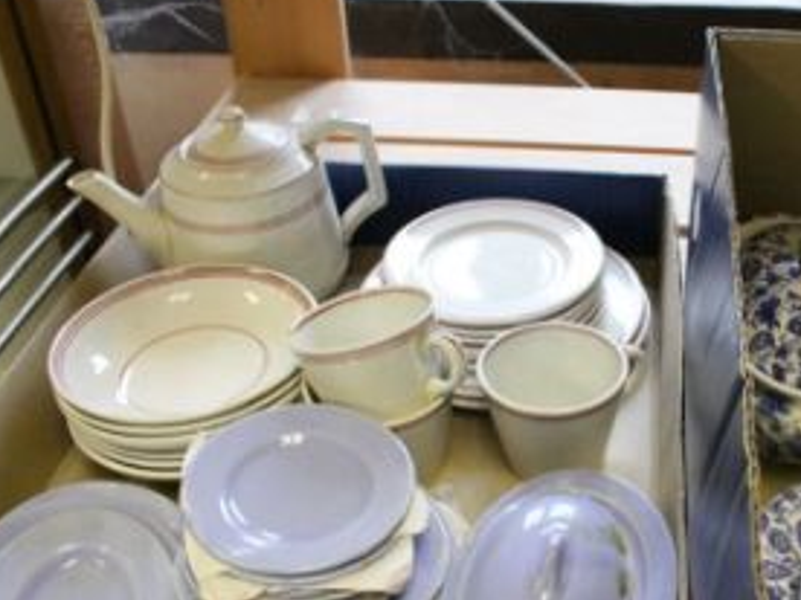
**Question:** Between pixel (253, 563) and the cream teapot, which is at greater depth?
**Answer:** The cream teapot, I'd say.

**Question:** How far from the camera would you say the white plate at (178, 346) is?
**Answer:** The depth is 100.7 cm.

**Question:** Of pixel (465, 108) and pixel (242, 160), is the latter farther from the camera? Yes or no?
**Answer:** no

